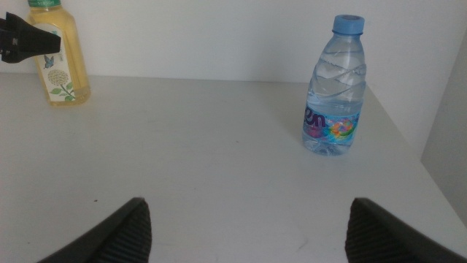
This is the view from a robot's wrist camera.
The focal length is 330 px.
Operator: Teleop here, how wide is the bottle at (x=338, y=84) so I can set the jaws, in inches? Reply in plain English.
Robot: In reality, the bottle at (x=338, y=84) is 2.5 inches wide.
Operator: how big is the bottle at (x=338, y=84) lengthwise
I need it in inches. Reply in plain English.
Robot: The maximum extent of the bottle at (x=338, y=84) is roughly 6.7 inches.
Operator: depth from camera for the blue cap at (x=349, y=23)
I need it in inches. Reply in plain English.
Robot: The blue cap at (x=349, y=23) is at a depth of 13.5 inches.
